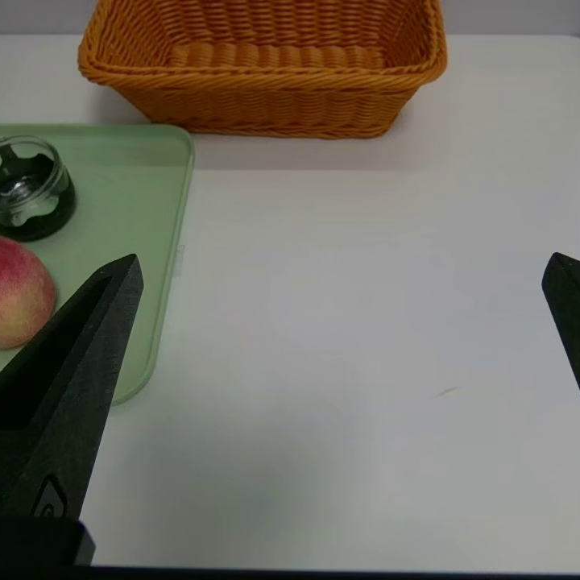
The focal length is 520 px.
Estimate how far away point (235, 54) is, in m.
0.544
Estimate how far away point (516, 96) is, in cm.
51.0
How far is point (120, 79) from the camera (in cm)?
40.0
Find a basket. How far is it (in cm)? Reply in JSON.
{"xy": [304, 47], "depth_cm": 54.2}
